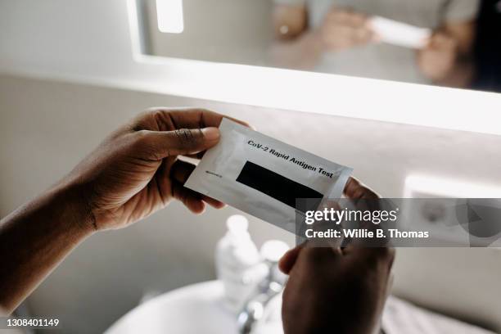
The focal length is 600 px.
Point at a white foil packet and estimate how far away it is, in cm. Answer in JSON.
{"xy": [264, 174], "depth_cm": 62.7}
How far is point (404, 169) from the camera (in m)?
0.763
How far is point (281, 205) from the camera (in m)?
0.615
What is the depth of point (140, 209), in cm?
74.9
